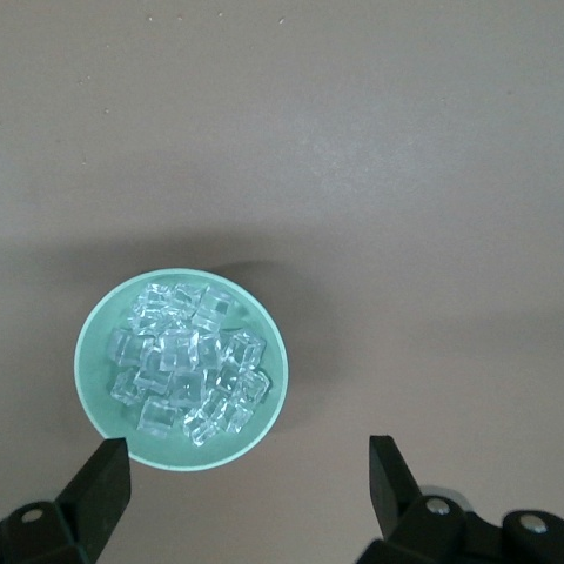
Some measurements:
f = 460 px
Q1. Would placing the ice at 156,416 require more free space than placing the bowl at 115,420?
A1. no

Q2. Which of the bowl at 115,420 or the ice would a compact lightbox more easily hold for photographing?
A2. the ice

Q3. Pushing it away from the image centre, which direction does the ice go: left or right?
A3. left

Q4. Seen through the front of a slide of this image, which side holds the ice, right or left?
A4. left

